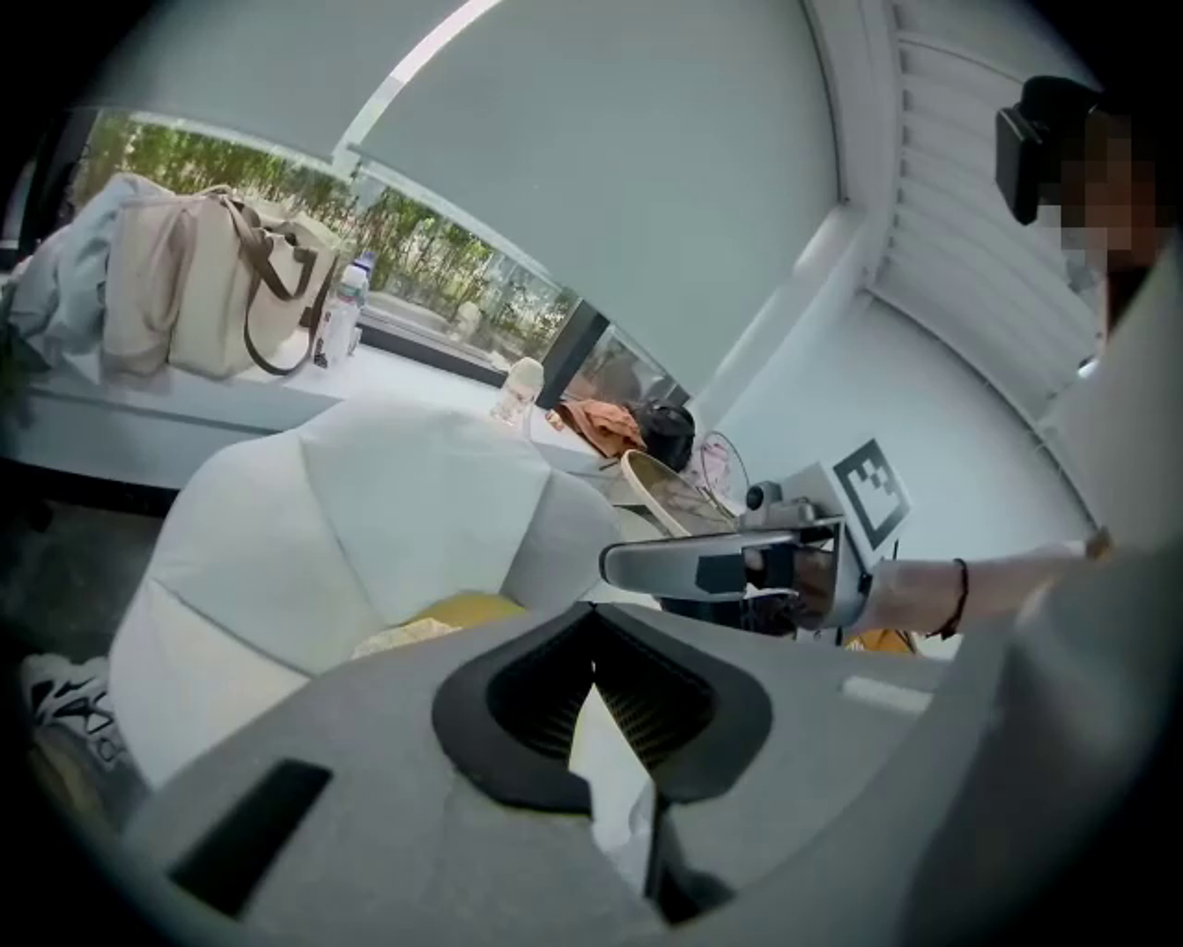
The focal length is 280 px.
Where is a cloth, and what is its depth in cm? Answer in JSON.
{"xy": [605, 426], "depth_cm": 108.6}
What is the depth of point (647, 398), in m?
1.783
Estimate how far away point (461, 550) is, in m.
0.486
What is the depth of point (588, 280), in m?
0.740
